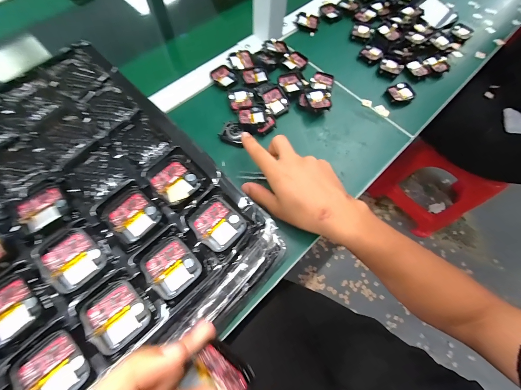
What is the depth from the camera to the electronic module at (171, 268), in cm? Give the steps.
Edge pixels: (149, 286), (189, 249)
True span parallel to the image plane ≈ 4.4 cm
Apparent span = √((189 - 149)² + (286 - 249)²) = 54 px
Focal length ≈ 240 px
Distance from the camera = focal length · true span / apparent span = 240 · 4.4 / 54 = 19.6 cm
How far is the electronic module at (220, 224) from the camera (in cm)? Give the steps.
Edge pixels: (199, 207), (234, 241)
True span parallel to the image plane ≈ 4.3 cm
Apparent span = √((234 - 199)² + (241 - 207)²) = 49 px
Distance from the camera = focal length · true span / apparent span = 240 · 4.3 / 49 = 21.1 cm
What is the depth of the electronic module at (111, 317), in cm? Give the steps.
Edge pixels: (88, 340), (140, 296)
True span parallel to the image plane ≈ 5.1 cm
Apparent span = √((140 - 88)² + (340 - 296)²) = 68 px
Distance from the camera = focal length · true span / apparent span = 240 · 5.1 / 68 = 18.0 cm
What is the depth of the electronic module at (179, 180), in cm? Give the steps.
Edge pixels: (154, 192), (190, 161)
True span parallel to the image plane ≈ 4.3 cm
Apparent span = √((190 - 154)² + (192 - 161)²) = 48 px
Distance from the camera = focal length · true span / apparent span = 240 · 4.3 / 48 = 21.5 cm
